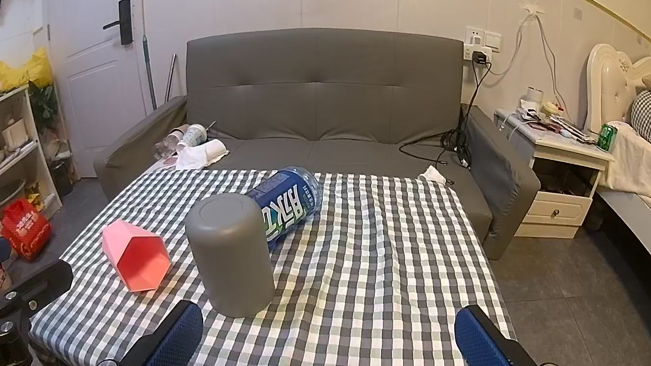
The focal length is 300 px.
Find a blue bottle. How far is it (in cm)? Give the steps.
Location: (287, 198)
Endpoints: (268, 177), (299, 223)
Span in the image = √((299 - 268)² + (223 - 177)²) = 55 px
True span ≈ 6.6 cm
Distance = focal length · true span / span in the image = 300 · 6.6 / 55 = 36.0 cm
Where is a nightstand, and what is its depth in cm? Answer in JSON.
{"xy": [572, 185], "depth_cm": 110.1}
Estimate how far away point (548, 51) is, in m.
0.967
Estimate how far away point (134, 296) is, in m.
0.277
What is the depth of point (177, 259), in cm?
33.0
